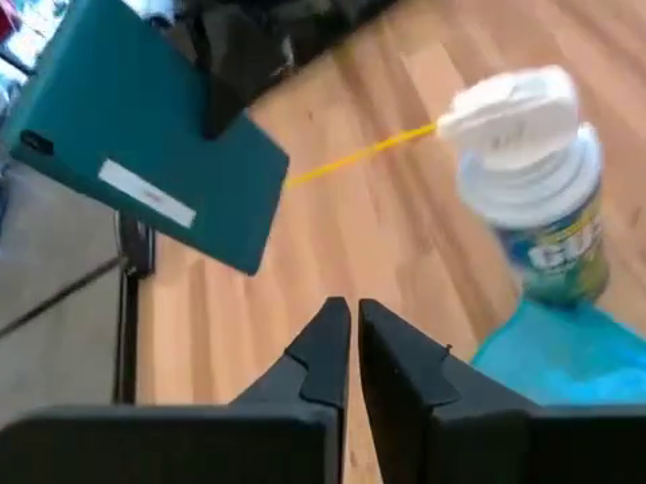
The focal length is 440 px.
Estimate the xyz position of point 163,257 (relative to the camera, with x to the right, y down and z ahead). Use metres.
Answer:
(-0.235, 0.023, 0.637)

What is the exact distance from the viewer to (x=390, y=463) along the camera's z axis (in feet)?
0.250

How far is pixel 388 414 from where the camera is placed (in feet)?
0.249

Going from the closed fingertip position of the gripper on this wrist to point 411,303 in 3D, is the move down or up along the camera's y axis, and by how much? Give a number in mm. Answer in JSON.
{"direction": "down", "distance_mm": 36}

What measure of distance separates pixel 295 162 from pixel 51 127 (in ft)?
1.169

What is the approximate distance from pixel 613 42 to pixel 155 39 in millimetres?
395

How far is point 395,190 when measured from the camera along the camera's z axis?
0.463 metres

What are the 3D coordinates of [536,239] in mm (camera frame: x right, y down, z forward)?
(111, -1, 228)

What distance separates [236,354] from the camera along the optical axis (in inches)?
19.27

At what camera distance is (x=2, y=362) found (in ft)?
8.788

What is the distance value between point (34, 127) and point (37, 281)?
125.74 inches

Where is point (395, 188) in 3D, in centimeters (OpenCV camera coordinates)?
(7.6, -5.6, 46.3)

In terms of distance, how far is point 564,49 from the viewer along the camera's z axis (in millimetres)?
422

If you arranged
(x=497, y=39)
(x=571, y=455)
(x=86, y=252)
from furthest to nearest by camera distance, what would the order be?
(x=86, y=252) → (x=497, y=39) → (x=571, y=455)

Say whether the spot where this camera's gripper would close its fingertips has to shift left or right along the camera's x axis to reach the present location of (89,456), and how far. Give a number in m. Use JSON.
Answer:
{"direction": "left", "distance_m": 0.027}

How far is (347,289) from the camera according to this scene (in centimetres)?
44.5

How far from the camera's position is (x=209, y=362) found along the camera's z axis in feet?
1.660

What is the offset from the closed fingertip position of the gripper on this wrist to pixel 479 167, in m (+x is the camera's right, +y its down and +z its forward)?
(0.070, -0.057, 0.109)

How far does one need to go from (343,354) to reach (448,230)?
357 millimetres

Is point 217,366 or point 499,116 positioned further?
point 217,366

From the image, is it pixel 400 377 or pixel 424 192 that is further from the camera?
pixel 424 192

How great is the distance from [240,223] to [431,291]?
183 mm

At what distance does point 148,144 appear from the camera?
0.275 meters

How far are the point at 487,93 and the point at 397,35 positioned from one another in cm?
41.9

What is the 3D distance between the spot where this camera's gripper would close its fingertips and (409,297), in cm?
30.6

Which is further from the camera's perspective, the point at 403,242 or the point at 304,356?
the point at 403,242

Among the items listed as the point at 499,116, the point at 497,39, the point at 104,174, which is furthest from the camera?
the point at 497,39
